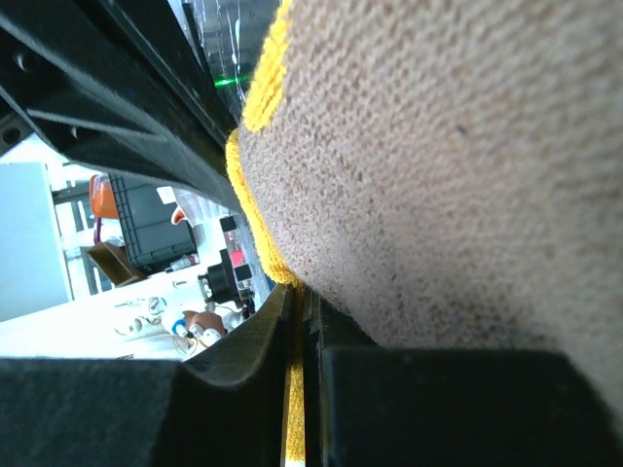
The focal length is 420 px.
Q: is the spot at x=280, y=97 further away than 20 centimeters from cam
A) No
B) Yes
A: A) No
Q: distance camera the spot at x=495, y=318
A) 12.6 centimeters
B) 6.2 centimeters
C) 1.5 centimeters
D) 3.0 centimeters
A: B) 6.2 centimeters
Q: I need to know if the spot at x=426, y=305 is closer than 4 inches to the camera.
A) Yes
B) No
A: A) Yes
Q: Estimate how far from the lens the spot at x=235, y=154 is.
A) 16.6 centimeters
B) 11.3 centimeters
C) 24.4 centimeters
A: B) 11.3 centimeters
